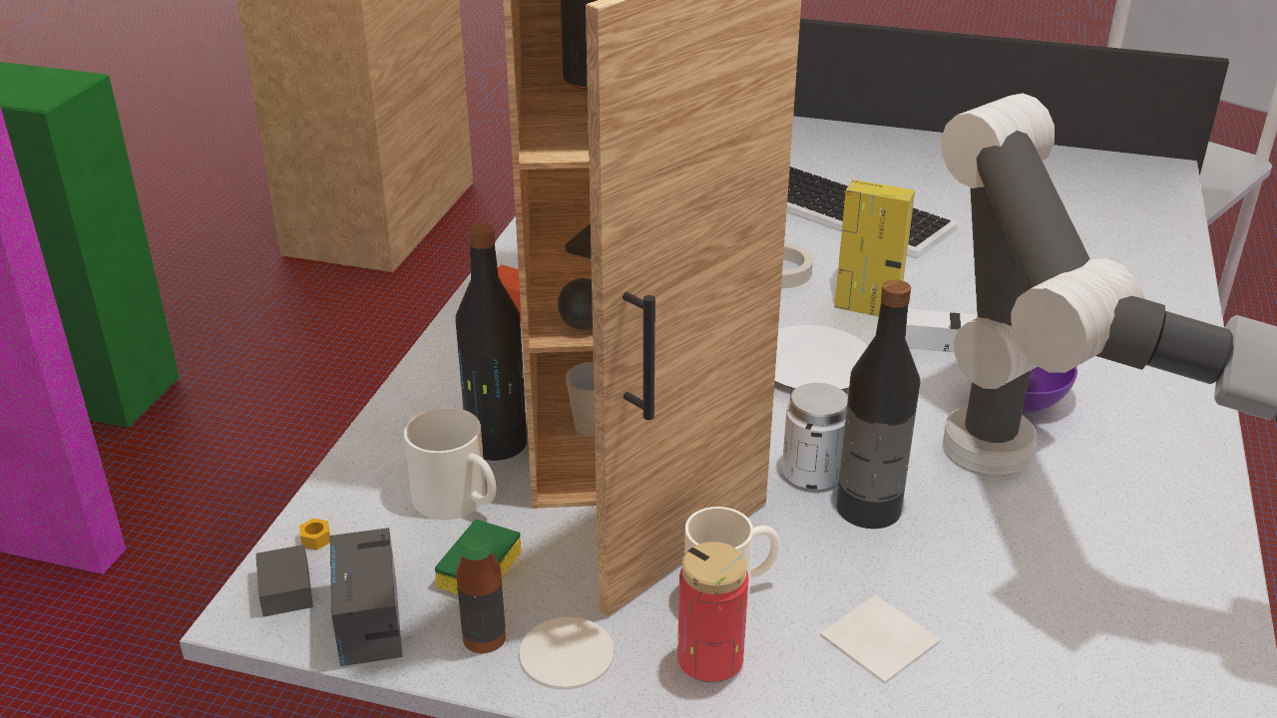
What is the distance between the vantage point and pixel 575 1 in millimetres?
1406

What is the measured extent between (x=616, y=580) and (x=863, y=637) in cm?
26.4

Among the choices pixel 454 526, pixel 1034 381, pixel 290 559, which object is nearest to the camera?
pixel 290 559

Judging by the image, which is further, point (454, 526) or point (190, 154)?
point (190, 154)

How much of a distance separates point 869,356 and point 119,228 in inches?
73.43

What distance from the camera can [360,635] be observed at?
1.32 m

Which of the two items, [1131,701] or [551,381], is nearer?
[1131,701]

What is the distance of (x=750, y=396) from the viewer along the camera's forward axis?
4.685ft

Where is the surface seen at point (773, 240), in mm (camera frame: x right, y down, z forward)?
(138, -121, 1341)

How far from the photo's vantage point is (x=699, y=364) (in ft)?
4.37

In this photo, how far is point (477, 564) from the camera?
129.5cm

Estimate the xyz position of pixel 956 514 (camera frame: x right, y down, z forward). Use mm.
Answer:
(372, 181, 1537)

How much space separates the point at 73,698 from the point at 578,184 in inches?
51.47

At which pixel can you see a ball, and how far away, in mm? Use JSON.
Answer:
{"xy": [577, 303], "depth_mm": 1416}

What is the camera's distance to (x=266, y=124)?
10.730 feet

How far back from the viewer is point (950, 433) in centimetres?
161.4

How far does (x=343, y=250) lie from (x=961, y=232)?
1.83 m

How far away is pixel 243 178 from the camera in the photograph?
12.747ft
